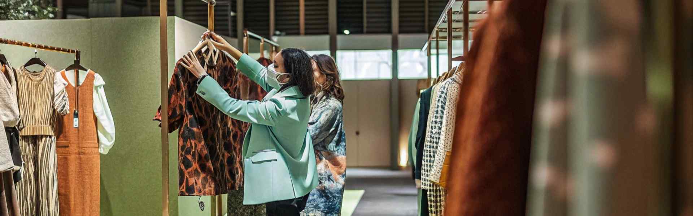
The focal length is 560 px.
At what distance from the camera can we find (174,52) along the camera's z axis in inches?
167

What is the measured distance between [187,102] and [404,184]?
6.42 meters

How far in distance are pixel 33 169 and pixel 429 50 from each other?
3.75m

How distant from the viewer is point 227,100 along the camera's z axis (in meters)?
2.32

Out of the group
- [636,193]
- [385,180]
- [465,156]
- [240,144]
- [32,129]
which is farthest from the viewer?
[385,180]

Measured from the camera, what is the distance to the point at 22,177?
3.43 meters

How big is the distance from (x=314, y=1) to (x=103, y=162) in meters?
6.34

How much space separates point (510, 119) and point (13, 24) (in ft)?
16.3

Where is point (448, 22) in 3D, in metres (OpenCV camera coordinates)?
(0.58, -0.49, 3.21)

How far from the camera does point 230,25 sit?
5.17 metres

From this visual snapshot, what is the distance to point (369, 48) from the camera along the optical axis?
1012 cm

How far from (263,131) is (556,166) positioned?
217 cm

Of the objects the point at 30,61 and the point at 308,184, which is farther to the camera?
the point at 30,61

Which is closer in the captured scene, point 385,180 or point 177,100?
point 177,100

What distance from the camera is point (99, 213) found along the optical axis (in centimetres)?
429

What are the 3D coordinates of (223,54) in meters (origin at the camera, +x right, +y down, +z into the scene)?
(-0.60, -0.26, 2.75)

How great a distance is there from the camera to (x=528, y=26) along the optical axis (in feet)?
1.31

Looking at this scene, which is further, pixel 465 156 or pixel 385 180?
pixel 385 180

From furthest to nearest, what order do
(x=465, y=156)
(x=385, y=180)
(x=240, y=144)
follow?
(x=385, y=180)
(x=240, y=144)
(x=465, y=156)

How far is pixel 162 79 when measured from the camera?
2418mm

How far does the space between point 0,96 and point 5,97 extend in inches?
1.0

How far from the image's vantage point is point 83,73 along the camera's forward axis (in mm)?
4391

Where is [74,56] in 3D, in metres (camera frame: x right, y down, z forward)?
(-2.12, -0.40, 4.40)
